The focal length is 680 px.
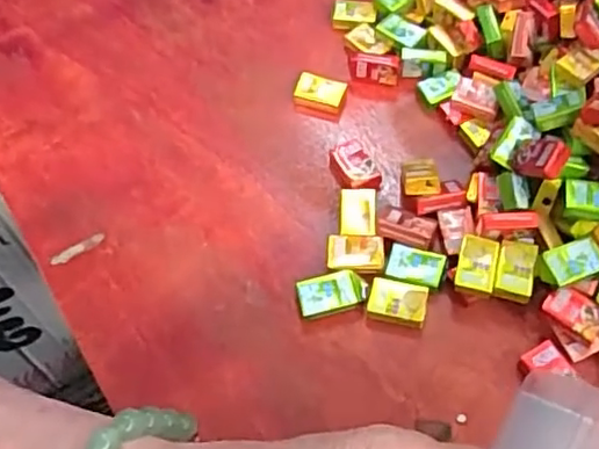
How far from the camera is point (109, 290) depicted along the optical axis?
0.319 m

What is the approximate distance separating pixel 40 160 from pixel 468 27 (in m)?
0.229

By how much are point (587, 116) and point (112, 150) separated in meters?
0.233

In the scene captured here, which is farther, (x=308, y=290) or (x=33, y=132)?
(x=33, y=132)

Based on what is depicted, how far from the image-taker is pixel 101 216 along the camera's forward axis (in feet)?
1.120

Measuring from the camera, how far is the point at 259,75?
0.376 metres

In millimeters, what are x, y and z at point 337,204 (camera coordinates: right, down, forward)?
(19, -10, 336)

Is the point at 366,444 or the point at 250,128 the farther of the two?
the point at 250,128

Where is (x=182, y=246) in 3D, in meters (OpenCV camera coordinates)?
(-0.053, 0.010, 0.328)

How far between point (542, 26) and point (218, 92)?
0.178m

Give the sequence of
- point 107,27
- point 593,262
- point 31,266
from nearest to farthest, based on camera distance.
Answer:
point 593,262 → point 107,27 → point 31,266

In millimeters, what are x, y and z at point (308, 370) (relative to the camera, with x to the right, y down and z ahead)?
(5, 61, 293)

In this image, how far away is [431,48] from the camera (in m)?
0.366

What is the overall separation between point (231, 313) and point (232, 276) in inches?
0.73

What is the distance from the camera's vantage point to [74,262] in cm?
33.1

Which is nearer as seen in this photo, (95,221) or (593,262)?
(593,262)

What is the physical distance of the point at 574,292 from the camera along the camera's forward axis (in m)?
0.284

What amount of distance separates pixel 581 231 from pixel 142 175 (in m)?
0.211

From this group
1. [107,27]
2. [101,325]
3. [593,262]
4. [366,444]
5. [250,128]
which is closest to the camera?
[366,444]

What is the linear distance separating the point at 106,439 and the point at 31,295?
1.107 feet

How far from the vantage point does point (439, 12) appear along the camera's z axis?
0.368 m

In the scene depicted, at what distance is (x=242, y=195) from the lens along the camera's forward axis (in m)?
0.341

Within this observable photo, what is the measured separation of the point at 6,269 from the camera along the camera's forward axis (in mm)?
509
